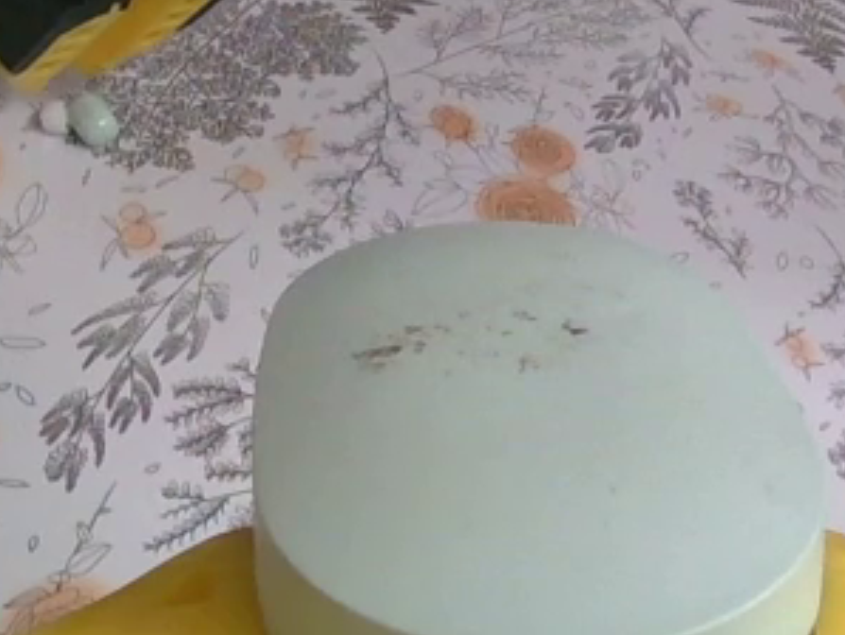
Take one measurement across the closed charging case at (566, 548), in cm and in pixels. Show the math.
Actual span ≈ 3.4 cm
Opposite edges: (259, 548), (823, 548)
Span in pixels = 823 − 259 = 564 px
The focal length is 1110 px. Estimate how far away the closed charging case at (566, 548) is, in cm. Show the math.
Depth = focal length × actual span / span in pixels = 1110 × 3.4 / 564 = 6.7 cm
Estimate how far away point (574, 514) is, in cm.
6.6
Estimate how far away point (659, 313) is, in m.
0.086
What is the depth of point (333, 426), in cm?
7.3
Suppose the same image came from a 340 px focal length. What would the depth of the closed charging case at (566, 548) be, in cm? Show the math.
Depth = focal length × actual span / span in pixels = 340 × 3.4 / 564 = 2.0 cm
